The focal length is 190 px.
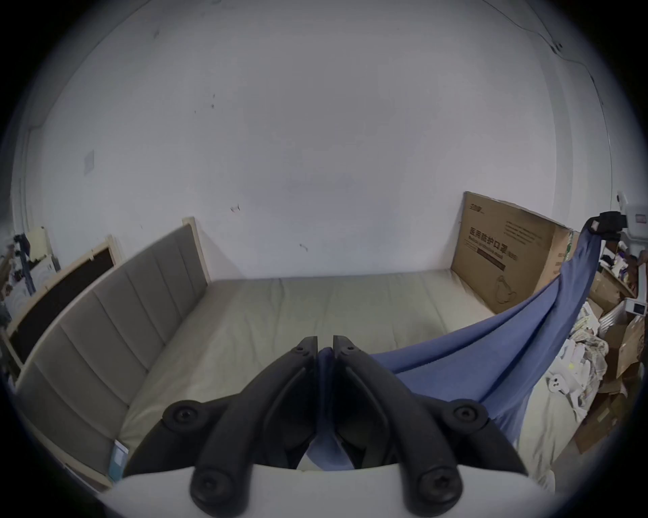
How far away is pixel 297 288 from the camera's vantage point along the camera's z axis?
3.039 ft

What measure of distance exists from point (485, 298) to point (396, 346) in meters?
0.615

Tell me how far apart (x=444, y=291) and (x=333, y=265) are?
602 millimetres

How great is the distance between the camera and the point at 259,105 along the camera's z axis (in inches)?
25.76

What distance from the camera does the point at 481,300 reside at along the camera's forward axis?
75.5 cm

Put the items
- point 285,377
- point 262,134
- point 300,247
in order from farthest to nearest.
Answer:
point 300,247
point 262,134
point 285,377

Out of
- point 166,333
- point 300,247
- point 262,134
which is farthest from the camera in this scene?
point 300,247

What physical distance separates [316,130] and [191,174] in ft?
2.147

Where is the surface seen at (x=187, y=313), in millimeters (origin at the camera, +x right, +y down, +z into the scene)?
(-641, 250, 732)

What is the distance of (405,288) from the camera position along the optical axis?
0.902 metres

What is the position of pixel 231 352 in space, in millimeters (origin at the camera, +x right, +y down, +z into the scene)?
(-321, 321, 562)

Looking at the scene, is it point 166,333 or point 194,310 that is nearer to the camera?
point 166,333

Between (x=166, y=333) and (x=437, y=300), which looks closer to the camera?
(x=166, y=333)

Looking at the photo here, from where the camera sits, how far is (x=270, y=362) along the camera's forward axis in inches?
21.27

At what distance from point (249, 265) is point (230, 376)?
0.625m

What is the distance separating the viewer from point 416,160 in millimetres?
796

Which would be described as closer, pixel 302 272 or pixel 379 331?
pixel 379 331

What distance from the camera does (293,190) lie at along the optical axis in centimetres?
84.7

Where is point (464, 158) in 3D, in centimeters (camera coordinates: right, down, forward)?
(77.4, -55.9, 77.7)

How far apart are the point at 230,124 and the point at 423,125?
0.926 m

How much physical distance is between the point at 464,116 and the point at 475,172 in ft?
1.085

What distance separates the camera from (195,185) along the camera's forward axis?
0.790 metres

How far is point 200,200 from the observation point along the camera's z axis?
0.825m
